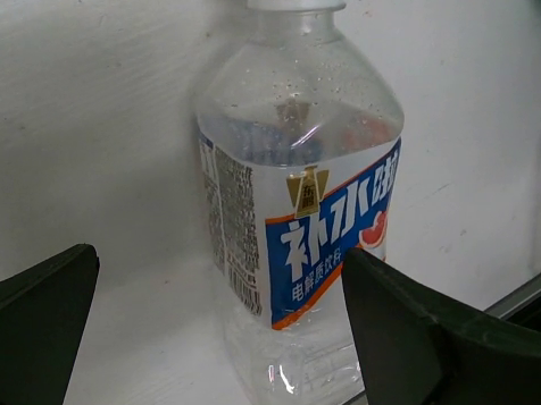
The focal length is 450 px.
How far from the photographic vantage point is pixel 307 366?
0.639 feet

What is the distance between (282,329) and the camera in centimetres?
17.5

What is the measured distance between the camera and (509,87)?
26.9 cm

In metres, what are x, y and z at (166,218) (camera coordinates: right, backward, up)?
(-0.046, -0.196, -0.007)

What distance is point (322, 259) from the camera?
0.527ft

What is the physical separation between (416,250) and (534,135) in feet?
0.351

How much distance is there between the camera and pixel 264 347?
195mm

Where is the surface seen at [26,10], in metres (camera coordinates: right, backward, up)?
(-0.077, -0.135, 0.061)

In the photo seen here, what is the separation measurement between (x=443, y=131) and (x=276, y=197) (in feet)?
0.507

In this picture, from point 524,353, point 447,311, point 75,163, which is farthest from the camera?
point 75,163

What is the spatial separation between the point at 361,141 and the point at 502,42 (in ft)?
0.508

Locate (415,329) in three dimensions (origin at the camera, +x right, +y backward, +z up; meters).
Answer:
(0.029, -0.093, -0.026)

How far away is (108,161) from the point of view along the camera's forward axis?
17.0 cm

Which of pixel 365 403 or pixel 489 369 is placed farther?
pixel 365 403

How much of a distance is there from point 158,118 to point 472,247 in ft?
0.840

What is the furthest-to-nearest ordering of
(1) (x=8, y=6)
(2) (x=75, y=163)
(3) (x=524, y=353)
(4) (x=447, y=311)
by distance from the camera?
1. (2) (x=75, y=163)
2. (1) (x=8, y=6)
3. (4) (x=447, y=311)
4. (3) (x=524, y=353)

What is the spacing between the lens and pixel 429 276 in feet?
1.060

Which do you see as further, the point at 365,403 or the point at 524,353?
the point at 365,403

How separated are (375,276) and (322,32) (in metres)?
0.077

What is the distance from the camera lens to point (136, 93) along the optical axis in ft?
0.537

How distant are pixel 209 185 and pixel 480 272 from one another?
0.872 feet

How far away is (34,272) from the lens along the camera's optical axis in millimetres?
110

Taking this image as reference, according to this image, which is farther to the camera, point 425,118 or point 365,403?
point 365,403
